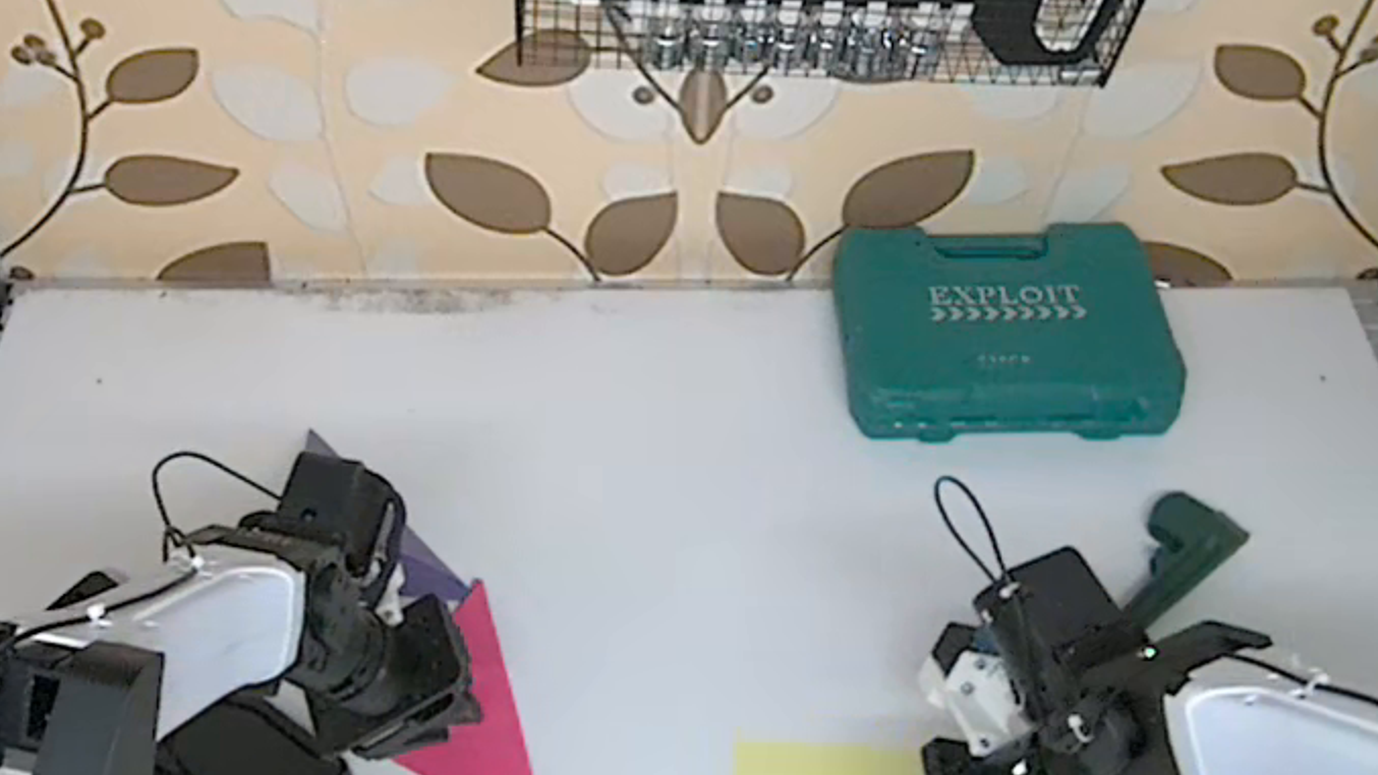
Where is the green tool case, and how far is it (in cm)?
(1006, 326), 113.8 cm
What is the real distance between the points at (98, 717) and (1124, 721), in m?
0.444
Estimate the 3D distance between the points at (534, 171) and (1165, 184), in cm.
49.8
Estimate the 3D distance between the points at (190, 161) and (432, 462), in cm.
30.7
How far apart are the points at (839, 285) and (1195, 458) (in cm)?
29.8
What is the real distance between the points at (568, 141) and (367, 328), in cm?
22.6
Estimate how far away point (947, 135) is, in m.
1.154
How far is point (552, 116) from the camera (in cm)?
113.8
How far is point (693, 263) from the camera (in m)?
1.251
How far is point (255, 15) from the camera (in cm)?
108.3
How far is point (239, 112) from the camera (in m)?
1.143
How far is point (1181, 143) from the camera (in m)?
1.146
